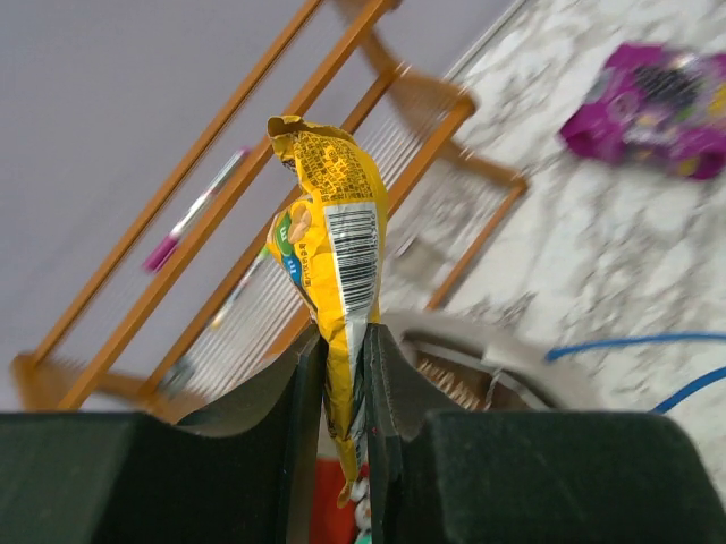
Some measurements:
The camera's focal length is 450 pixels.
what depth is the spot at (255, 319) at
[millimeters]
That's 502 millimeters.
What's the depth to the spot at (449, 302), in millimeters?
It's about 569 millimeters away.
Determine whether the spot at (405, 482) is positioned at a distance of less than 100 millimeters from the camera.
yes
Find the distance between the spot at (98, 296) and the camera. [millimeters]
Estimated at 422 millimeters.
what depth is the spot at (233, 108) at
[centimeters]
The depth is 43.1 centimeters.
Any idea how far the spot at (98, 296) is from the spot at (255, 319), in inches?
Close to 6.2 inches.
